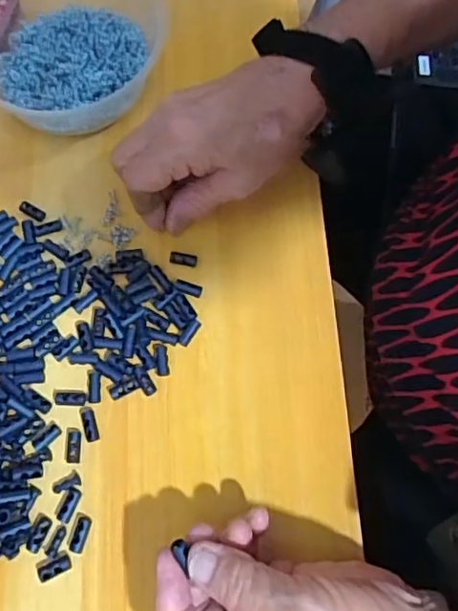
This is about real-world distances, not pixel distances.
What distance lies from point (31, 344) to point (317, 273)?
0.629 feet

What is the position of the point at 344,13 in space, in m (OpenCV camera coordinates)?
(0.068, -0.175, 0.333)

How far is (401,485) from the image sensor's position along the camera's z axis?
1.436 feet

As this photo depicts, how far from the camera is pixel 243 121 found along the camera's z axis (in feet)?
1.063

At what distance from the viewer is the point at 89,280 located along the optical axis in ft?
1.236

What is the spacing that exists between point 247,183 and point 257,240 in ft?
0.158

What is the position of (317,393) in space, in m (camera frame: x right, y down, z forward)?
(0.053, 0.052, 0.368)

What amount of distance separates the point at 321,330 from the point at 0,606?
24.6 centimetres

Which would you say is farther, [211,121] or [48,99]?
[48,99]

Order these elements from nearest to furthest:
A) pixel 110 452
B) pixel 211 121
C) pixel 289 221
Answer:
1. pixel 211 121
2. pixel 110 452
3. pixel 289 221

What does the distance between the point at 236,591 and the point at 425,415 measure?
0.588ft

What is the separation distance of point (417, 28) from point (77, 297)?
0.884ft

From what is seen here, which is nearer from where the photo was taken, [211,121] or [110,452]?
[211,121]

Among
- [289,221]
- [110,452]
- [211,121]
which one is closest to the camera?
[211,121]

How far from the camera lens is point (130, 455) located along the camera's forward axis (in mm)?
352

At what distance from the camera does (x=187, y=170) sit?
1.095ft

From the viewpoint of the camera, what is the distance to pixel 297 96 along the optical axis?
32.9 centimetres

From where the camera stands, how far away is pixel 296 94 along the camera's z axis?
329mm

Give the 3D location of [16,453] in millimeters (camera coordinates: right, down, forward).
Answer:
(-129, 87, 343)

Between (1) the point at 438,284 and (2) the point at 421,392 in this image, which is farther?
(2) the point at 421,392

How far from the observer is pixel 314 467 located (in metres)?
0.358

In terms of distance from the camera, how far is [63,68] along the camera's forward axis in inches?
16.20

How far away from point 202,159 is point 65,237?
0.120 meters
